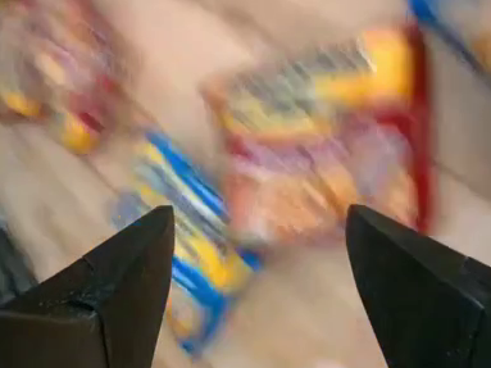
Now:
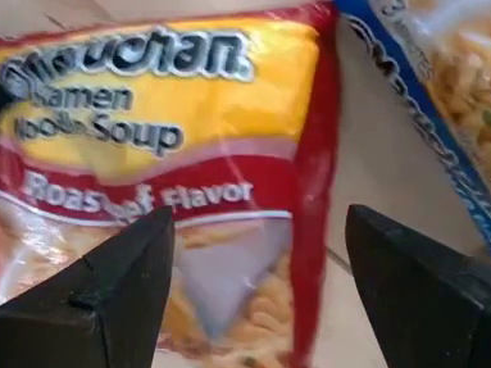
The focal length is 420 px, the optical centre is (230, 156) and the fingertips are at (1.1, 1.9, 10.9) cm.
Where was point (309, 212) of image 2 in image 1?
[417, 137]
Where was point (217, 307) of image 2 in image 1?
[369, 181]
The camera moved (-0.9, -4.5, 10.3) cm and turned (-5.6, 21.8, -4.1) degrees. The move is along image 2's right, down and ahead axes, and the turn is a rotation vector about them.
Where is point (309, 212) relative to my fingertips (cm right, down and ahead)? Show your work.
Match in image 1: (417, 137)
Lens distortion: small
With the camera's turn undone = (417, 137) rotated by (5.6, -21.8, 4.1) degrees = (249, 106)
Disparity in y = 106 - 212 = -106 px
Pixels from centre = 106 - 156 = -50 px
Depth = (focal length · move down - pixels from centre · move ahead) / disparity = (420 · (-4.5) - (-50) · 10.3) / (-106) = (-1890 - (-515)) / (-106) = -1375 / (-106) = 13.0 cm
Right of the camera = (x - centre x) · depth / focal length = (309 - 230) · 13.0 / 420 = 2.4 cm
Down from the camera = (y - centre y) · depth / focal length = (212 - 156) · 13.0 / 420 = 1.7 cm
Offset = (right, down, depth) - fingertips = (2.4, 1.7, 13.0) - (1.1, 1.9, 10.9) = (1.3, -0.2, 2.1) cm
Between the fingers? no
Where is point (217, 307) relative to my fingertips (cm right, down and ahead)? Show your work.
Match in image 1: (369, 181)
Lens distortion: small
With the camera's turn undone = (369, 181) rotated by (5.6, -21.8, 4.1) degrees = (204, 143)
Disparity in y = 143 - 307 = -164 px
Pixels from centre = 143 - 156 = -13 px
Depth = (focal length · move down - pixels from centre · move ahead) / disparity = (420 · (-4.5) - (-13) · 10.3) / (-164) = (-1890 - (-133.9)) / (-164) = -1756.1 / (-164) = 10.7 cm
Right of the camera = (x - centre x) · depth / focal length = (217 - 230) · 10.7 / 420 = -0.3 cm
Down from the camera = (y - centre y) · depth / focal length = (307 - 156) · 10.7 / 420 = 3.8 cm
Offset = (right, down, depth) - fingertips = (-0.3, 3.8, 10.7) - (1.1, 1.9, 10.9) = (-1.4, 1.9, -0.2) cm
Between the fingers? maybe
